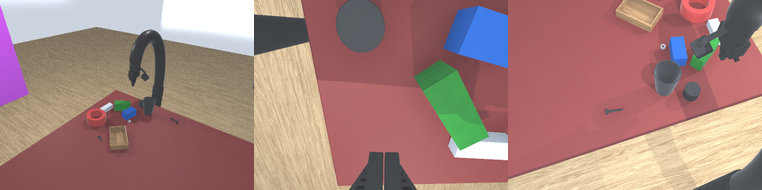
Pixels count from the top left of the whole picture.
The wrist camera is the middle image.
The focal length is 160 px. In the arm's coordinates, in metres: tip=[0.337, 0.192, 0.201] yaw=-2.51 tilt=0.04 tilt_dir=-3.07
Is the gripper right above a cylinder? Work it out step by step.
Cylinder: at (360, 25)
Spot straight below the gripper: (382, 84)
Offset right in the image: about -0.023 m
Offset up in the image: about 0.074 m
Image right, in the arm's axes = (cos(yaw), sin(yaw)) = (cos(-2.51), sin(-2.51)) = (-0.807, -0.590)
Image up, in the arm's axes = (-sin(yaw), cos(yaw)) = (0.590, -0.807)
Move = offset right * image right + offset up * image up = -0.023 * (-0.807, -0.590) + 0.074 * (0.590, -0.807) = (0.062, -0.046) m
New position = tip + move = (0.337, 0.192) + (0.062, -0.046) = (0.399, 0.146) m
Length of the move = sqrt(0.062^2 + (-0.046)^2) = 0.077 m
Lined up (within 0.02 m)? 0.077 >= 0.02, so no
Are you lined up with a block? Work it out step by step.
Block: at (452, 104)
Spot straight below the gripper: (382, 84)
Offset right in the image: about 0.079 m
Offset up in the image: about -0.003 m
Image right, in the arm's axes = (cos(yaw), sin(yaw)) = (cos(-2.51), sin(-2.51)) = (-0.807, -0.590)
Image up, in the arm's axes = (-sin(yaw), cos(yaw)) = (0.590, -0.807)
Move = offset right * image right + offset up * image up = 0.079 * (-0.807, -0.590) + (-0.003) * (0.590, -0.807) = (-0.066, -0.044) m
New position = tip + move = (0.337, 0.192) + (-0.066, -0.044) = (0.271, 0.148) m
Length of the move = sqrt((-0.066)^2 + (-0.044)^2) = 0.079 m
Lined up (within 0.02 m)? 0.079 >= 0.02, so no
